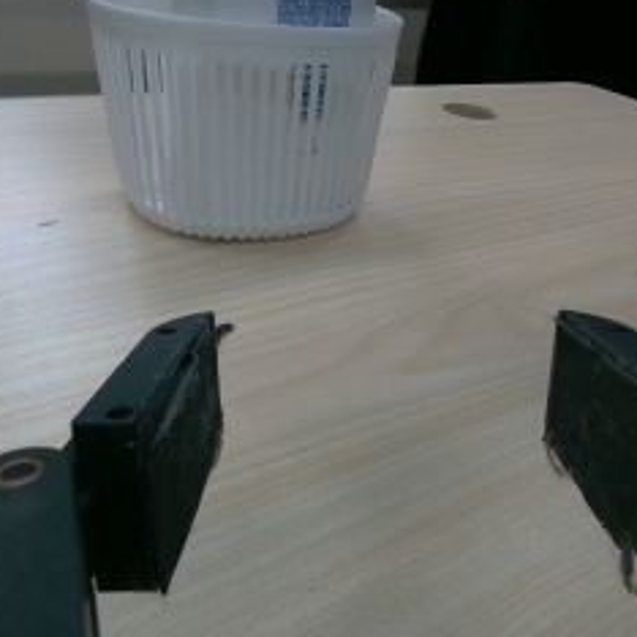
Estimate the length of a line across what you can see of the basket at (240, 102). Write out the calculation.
Real span ≈ 12.0 cm
Edge pixels: (107, 104), (378, 131)
Span in the image = √((378 − 107)² + (131 − 104)²) = 272 px
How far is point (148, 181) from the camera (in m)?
0.262
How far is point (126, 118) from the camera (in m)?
0.249
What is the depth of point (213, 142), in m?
0.242
